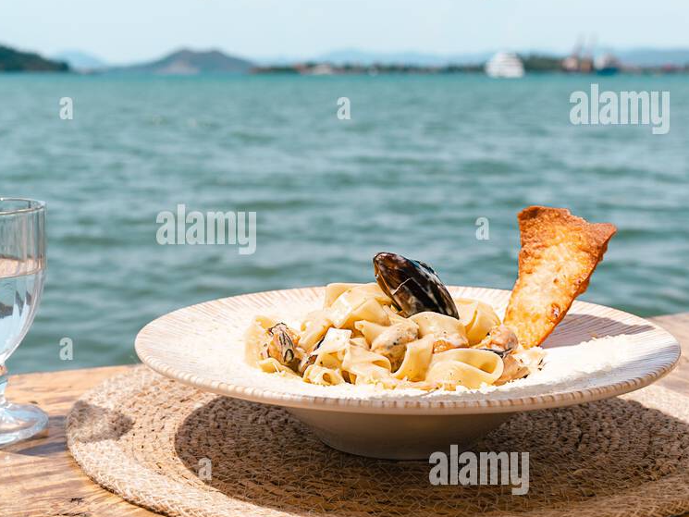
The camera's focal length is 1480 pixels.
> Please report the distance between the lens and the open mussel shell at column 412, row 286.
~799 mm
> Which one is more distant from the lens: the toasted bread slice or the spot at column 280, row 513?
the toasted bread slice
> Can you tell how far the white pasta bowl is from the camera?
~734 mm
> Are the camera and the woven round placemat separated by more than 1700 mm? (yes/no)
no
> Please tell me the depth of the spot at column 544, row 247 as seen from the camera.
~860 mm
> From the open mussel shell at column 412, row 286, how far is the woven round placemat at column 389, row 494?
~120 mm
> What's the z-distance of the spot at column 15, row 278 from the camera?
~804 mm
